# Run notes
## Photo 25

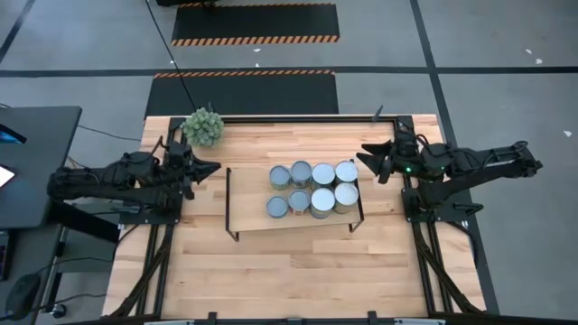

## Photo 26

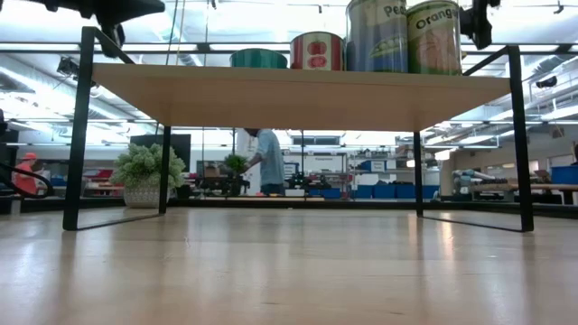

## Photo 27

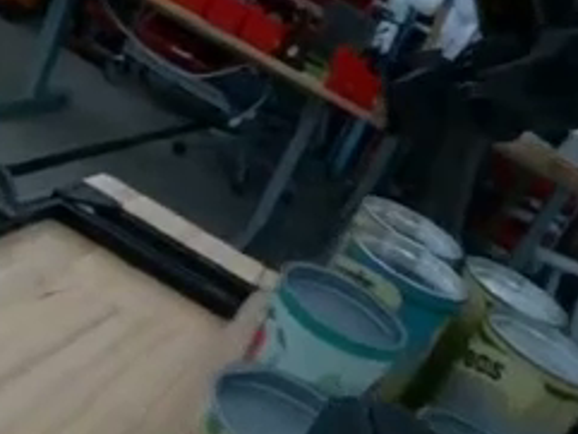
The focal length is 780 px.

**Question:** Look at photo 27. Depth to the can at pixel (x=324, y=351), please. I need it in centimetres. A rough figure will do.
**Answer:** 32 centimetres

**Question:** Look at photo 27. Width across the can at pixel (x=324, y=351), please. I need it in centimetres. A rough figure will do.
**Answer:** 6 centimetres

